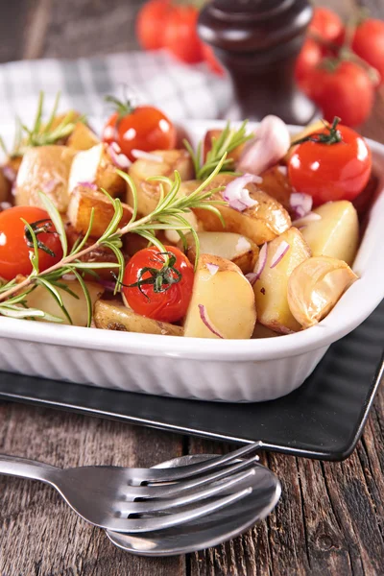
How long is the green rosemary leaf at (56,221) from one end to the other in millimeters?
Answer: 27
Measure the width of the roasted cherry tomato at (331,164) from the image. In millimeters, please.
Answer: 36
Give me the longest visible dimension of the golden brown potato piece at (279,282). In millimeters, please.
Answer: 40
